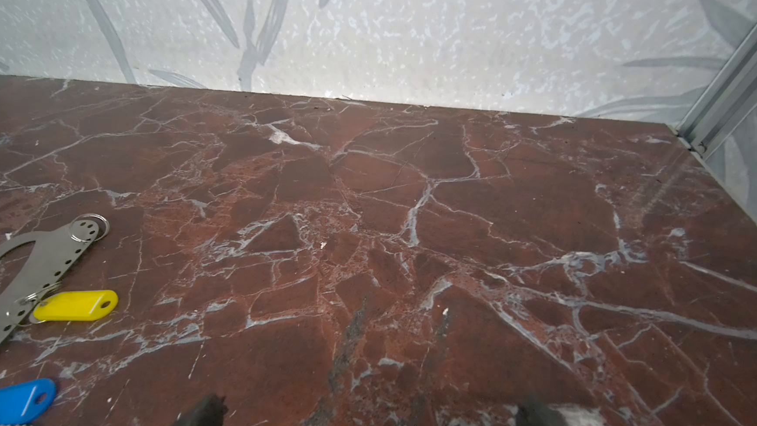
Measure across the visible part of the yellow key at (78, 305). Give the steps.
Real span ≈ 5.2 cm
Edges: (34, 308), (117, 304)
Apparent span = √((117 - 34)² + (308 - 304)²) = 83 px
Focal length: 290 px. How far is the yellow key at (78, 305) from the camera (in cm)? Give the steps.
Depth = focal length × real span / apparent span = 290 × 5.2 / 83 = 18.2 cm
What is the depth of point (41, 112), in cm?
38.9
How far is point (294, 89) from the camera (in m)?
0.441
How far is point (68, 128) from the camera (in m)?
0.360
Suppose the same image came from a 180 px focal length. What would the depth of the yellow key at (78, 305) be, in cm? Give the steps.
Depth = focal length × real span / apparent span = 180 × 5.2 / 83 = 11.3 cm
